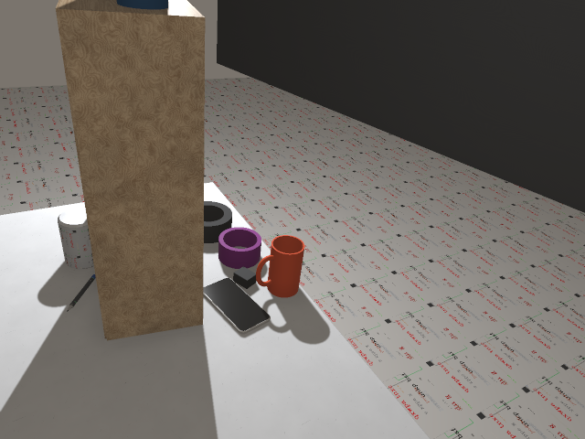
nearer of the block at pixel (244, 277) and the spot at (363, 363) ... spot at (363, 363)
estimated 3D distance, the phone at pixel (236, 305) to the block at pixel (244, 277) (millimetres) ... 72
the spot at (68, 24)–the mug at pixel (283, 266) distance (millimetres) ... 547
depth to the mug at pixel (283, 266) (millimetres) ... 908
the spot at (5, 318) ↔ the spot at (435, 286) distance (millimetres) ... 2192
